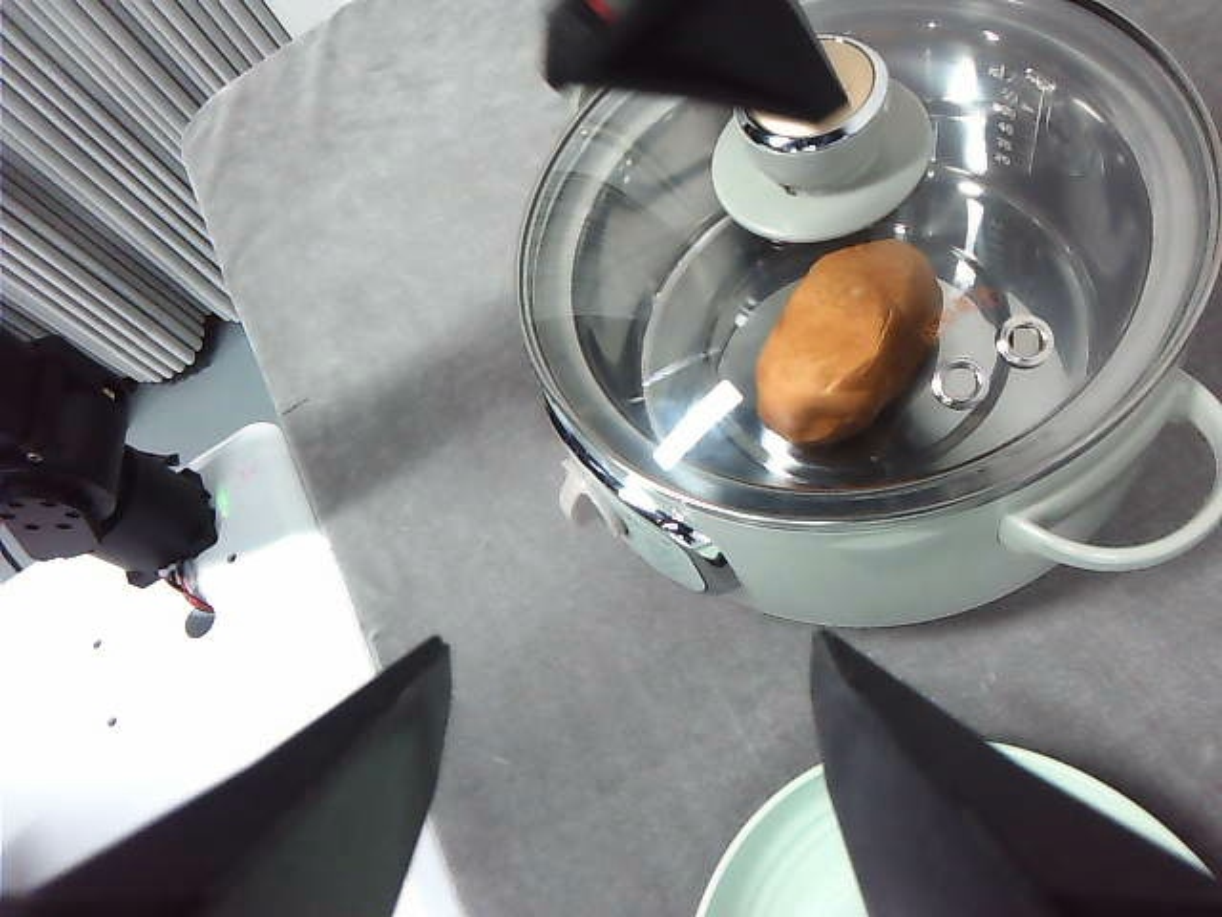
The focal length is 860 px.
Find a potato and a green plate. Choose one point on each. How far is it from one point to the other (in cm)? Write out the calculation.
Potato: pixel (848, 341), depth ≈ 32.7 cm
Green plate: pixel (762, 860), depth ≈ 34.2 cm
Gap across the image ≈ 20.5 cm
Depth gap = 34.2 - 32.7 = 1.5 cm
Distance = √(gap across the image² + depth gap²) = √(20.5² + 1.5²) = 20.6 cm
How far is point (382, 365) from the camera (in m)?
0.527
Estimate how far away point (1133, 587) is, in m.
0.357
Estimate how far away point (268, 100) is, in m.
0.673
